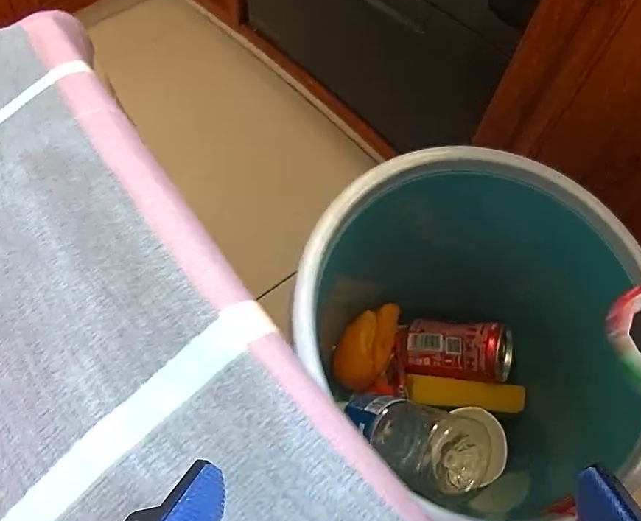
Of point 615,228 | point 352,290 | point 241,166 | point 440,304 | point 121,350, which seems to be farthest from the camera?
point 241,166

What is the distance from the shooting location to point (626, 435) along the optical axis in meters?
0.212

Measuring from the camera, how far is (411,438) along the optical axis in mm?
311

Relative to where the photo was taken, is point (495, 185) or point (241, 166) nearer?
point (495, 185)

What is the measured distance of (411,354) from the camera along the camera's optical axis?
39.5 centimetres

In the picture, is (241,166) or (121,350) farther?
(241,166)

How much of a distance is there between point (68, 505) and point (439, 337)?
0.332 metres

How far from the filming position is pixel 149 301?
0.158 meters

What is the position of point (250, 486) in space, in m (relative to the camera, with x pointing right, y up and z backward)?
(-0.024, -0.069, -0.128)

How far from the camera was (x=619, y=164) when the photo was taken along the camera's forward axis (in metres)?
0.376

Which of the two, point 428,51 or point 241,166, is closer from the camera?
point 428,51

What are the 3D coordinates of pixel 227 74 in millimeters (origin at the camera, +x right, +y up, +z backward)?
(-215, 415, -937)

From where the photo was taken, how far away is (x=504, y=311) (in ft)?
1.238

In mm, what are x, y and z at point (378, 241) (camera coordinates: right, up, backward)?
(38, 13, -303)

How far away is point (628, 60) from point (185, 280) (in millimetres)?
393

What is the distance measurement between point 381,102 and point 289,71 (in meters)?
0.243

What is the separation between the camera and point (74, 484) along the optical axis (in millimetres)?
126

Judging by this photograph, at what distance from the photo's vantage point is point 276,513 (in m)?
0.124

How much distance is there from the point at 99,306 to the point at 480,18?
0.462 metres

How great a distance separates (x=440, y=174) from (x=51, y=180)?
22.0cm

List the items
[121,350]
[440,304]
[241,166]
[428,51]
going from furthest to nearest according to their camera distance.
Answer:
[241,166] > [428,51] > [440,304] > [121,350]

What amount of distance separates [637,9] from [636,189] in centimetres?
18.5

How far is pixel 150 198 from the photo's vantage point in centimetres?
18.2
